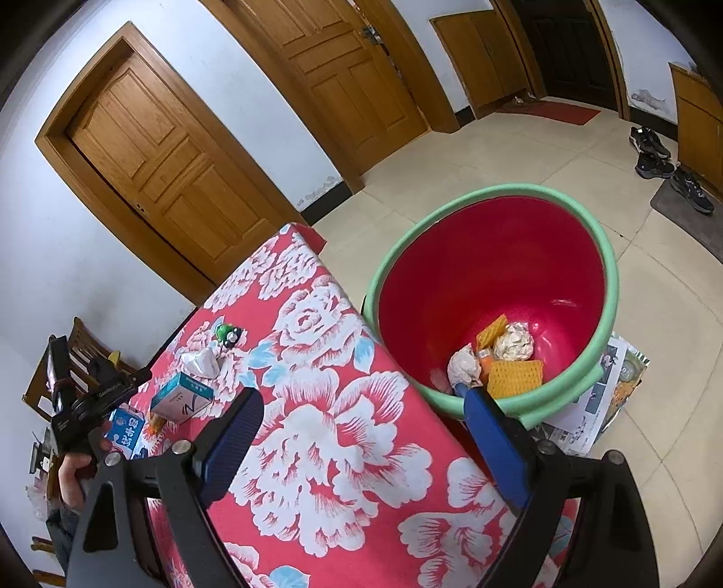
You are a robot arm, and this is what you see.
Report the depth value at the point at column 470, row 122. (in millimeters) 1627
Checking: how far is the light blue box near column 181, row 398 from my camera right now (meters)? 0.261
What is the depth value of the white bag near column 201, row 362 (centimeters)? 29.1
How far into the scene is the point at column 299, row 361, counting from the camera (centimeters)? 23.9
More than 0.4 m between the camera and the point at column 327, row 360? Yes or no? no
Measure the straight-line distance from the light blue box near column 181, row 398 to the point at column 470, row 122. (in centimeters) 231.7
